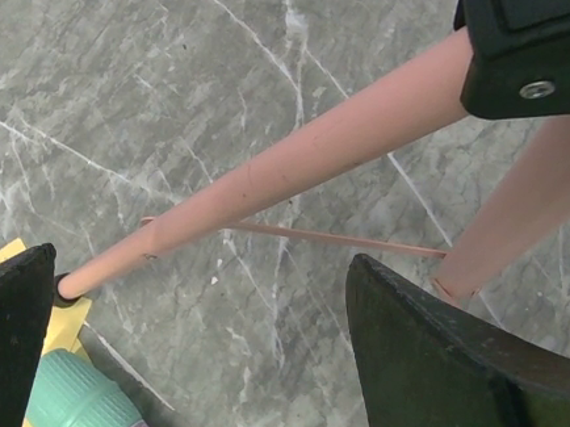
<question>I need to know whether the mint-green tube is less than 0.4 m from the hand's fingertips.</question>
<answer>Yes.</answer>
